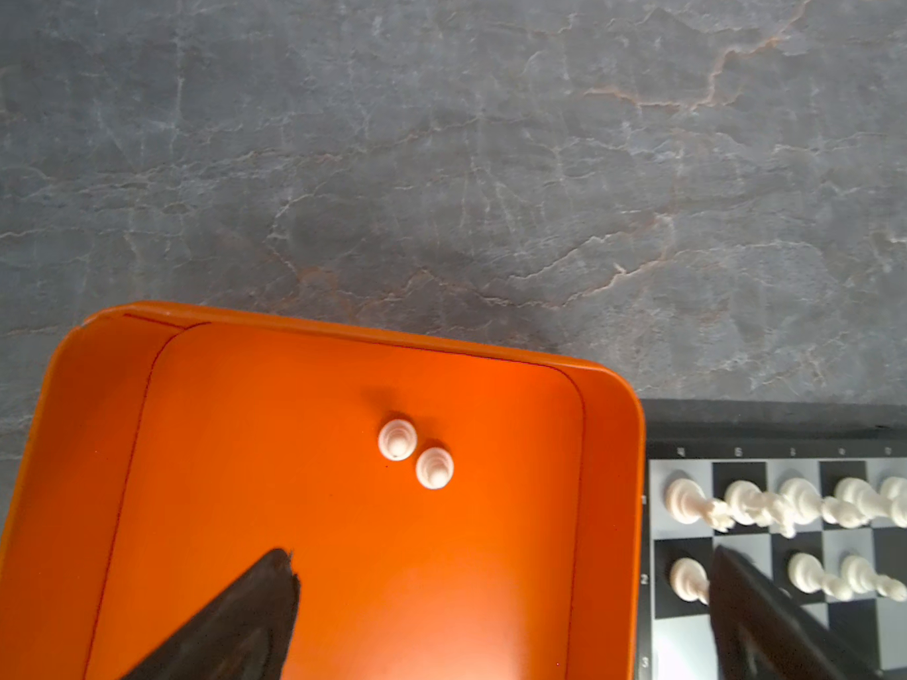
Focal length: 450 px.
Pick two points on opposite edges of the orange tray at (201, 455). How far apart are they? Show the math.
Actual size: about 18.1 cm
Edge pixels: (12, 501), (638, 528)
Apparent size = sqrt((638 - 12)^2 + (528 - 501)^2) = 627 px
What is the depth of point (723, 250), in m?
0.25
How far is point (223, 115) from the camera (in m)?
0.19
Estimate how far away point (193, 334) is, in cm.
17.7
